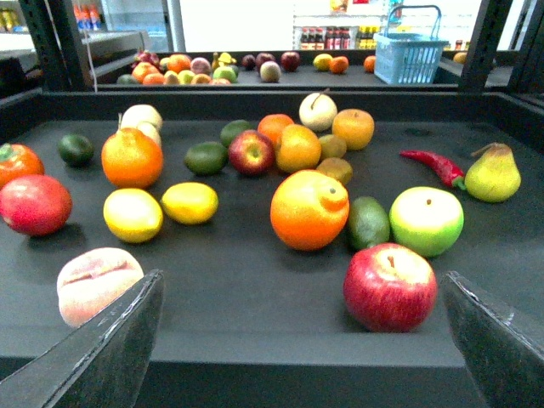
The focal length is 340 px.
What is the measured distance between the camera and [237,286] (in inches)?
14.99

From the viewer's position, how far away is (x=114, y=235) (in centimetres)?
45.6

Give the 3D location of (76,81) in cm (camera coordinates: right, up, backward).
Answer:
(-55.2, 35.9, -94.8)

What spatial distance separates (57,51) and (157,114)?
1.346 feet

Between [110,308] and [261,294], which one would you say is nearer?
[110,308]

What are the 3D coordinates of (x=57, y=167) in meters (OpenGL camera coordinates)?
(-0.420, 0.080, -0.656)

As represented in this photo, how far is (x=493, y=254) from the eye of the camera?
1.375ft

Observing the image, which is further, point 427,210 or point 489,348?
point 427,210

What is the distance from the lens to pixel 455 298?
0.093 meters

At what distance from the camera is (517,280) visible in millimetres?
382

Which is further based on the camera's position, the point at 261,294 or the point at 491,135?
the point at 491,135

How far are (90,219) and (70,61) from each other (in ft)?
2.209

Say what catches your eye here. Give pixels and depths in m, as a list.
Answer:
- green apple (425,219): 0.389 m
- red apple (390,286): 0.283 m
- red chilli (433,166): 0.628 m
- pear (492,174): 0.516 m

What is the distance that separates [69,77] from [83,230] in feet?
2.288

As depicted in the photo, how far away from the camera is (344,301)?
0.353 meters

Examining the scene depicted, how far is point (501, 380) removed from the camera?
0.077 meters

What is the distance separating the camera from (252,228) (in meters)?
0.475

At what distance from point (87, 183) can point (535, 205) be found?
2.431 feet
